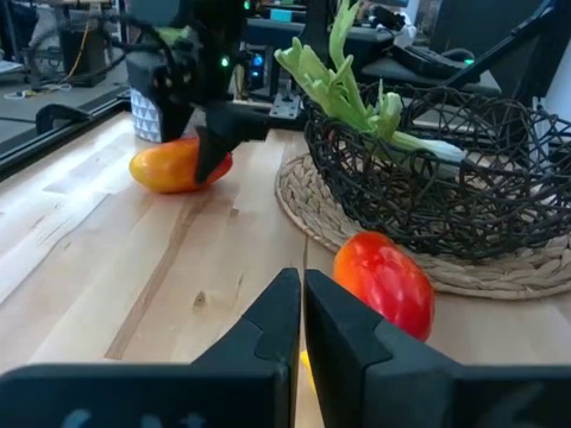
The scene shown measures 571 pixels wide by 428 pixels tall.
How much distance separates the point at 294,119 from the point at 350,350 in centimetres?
66.9

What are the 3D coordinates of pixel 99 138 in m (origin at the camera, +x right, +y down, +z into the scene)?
(-0.308, -0.125, 0.622)

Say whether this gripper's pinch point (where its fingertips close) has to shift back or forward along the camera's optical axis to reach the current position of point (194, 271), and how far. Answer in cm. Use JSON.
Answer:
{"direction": "forward", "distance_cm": 22.2}

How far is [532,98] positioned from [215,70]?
57.8cm

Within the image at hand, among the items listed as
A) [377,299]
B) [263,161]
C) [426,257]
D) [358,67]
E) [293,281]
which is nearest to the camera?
[293,281]

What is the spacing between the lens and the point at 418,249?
1.278 feet

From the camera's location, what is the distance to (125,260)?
1.105 ft

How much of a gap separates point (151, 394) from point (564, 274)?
445 mm

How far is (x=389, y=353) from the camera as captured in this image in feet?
0.201

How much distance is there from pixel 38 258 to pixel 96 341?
5.04 inches

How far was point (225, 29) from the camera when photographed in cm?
38.7

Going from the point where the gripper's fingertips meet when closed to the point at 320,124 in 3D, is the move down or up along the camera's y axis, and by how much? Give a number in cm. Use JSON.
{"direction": "up", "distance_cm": 11.3}

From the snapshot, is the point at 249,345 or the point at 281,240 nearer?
the point at 249,345

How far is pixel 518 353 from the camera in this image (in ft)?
0.915

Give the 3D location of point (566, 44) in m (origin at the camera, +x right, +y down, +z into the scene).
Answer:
(0.446, -0.269, 0.631)

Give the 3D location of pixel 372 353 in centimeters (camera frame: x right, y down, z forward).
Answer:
(1.4, 2.2, 6.1)

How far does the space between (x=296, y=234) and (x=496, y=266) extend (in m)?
0.194

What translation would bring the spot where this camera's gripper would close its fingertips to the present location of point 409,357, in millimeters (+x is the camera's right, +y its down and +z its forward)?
(14, 2, -49)

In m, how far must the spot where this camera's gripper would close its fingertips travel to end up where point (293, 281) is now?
0.014

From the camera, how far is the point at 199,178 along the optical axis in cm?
43.5

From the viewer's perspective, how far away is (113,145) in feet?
1.954

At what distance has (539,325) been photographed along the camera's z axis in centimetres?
30.9

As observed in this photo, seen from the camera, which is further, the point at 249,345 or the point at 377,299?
the point at 377,299

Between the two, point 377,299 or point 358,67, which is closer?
point 377,299

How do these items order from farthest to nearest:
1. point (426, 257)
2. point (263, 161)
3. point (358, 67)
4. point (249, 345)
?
1. point (358, 67)
2. point (263, 161)
3. point (426, 257)
4. point (249, 345)

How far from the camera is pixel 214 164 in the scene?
42.3 cm

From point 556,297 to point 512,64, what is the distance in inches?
21.28
